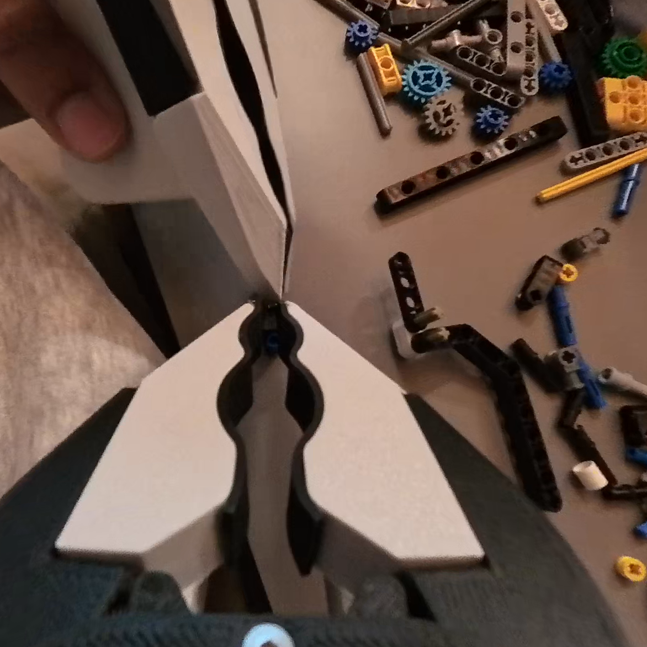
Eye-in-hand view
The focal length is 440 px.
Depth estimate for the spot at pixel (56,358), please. 13.3 centimeters
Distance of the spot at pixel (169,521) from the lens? 6.4 centimeters
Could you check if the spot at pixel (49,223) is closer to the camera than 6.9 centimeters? Nope
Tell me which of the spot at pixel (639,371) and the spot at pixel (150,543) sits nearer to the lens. The spot at pixel (150,543)
